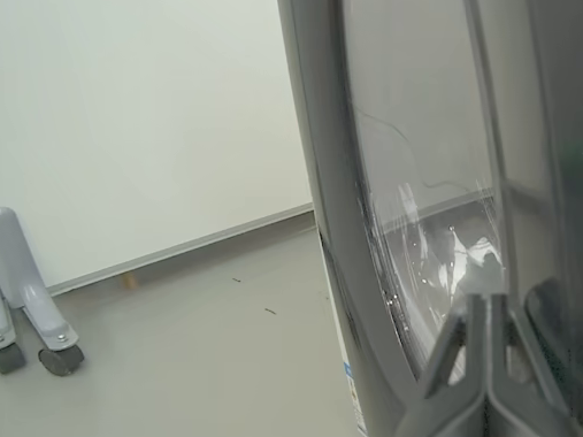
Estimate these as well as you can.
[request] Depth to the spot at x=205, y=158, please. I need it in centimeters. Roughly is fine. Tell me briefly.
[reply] Approximately 125 centimeters.
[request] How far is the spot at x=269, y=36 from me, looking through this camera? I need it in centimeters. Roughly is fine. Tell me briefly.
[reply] Looks like 127 centimeters.
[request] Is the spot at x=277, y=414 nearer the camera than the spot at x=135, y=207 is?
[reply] Yes
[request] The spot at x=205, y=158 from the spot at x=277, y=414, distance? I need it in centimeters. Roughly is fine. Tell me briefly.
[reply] roughly 61 centimeters
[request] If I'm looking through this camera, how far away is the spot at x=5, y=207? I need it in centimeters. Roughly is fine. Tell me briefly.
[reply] Around 117 centimeters.
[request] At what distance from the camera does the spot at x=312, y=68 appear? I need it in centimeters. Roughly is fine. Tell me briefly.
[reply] About 45 centimeters.
